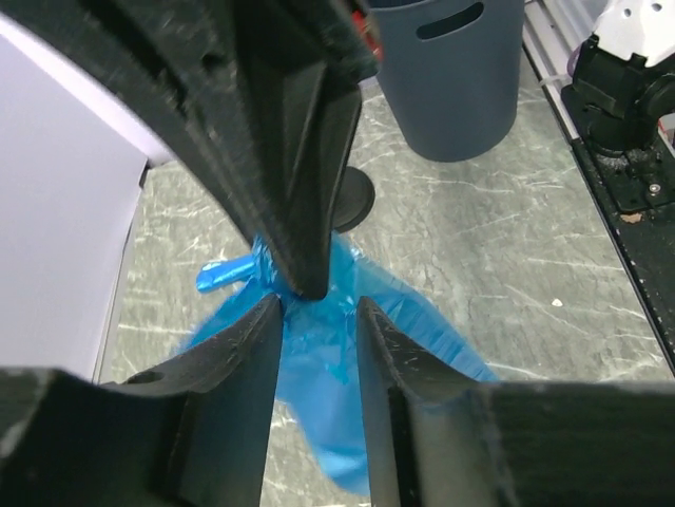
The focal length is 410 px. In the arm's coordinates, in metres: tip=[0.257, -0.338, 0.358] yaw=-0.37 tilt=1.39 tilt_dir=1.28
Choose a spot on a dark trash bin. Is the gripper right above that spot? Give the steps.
Dark trash bin: at (448, 76)
Where the gripper would land: (319, 305)
Gap right in the image ≈ 0.049 m
Gap up in the image ≈ 0.313 m
Image right, in the arm's axes = (cos(yaw), sin(yaw)) = (cos(-0.37), sin(-0.37)) = (0.932, -0.362)
Image up, in the arm's axes = (-sin(yaw), cos(yaw)) = (0.362, 0.932)
Move = gap right * image right + gap up * image up = 0.049 * (0.932, -0.362) + 0.313 * (0.362, 0.932) = (0.159, 0.274) m
Goal = tip + move = (0.257, -0.338) + (0.159, 0.274) = (0.416, -0.064) m
Distance to move = sqrt(0.159^2 + 0.274^2) = 0.317 m
Lined up (within 0.02 m)? 0.317 >= 0.02, so no
